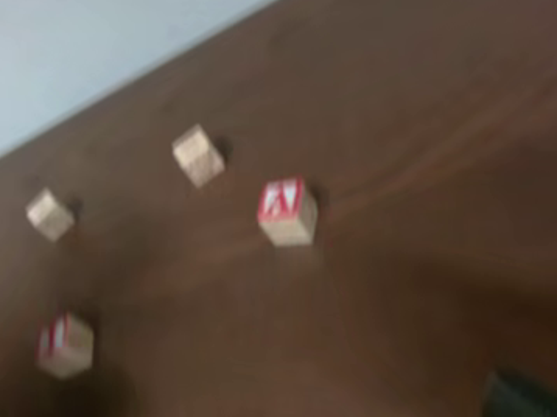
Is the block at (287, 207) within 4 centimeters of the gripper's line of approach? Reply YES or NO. NO
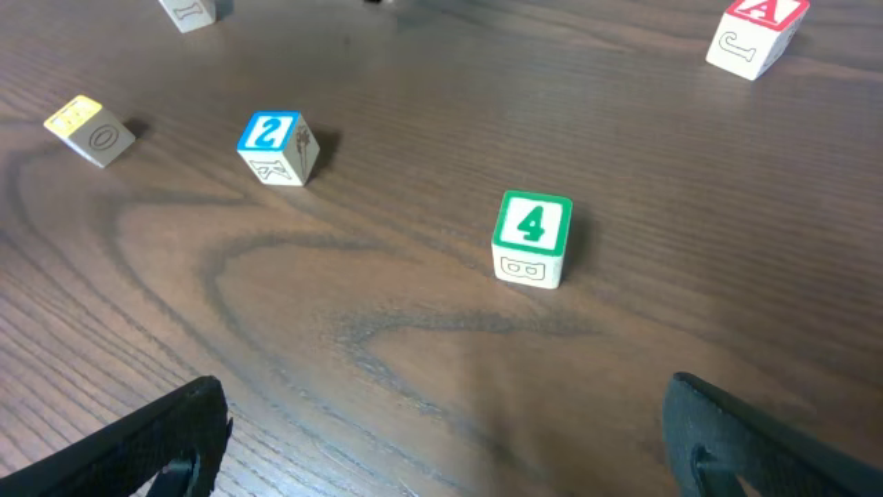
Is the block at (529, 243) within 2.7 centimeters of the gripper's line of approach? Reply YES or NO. NO
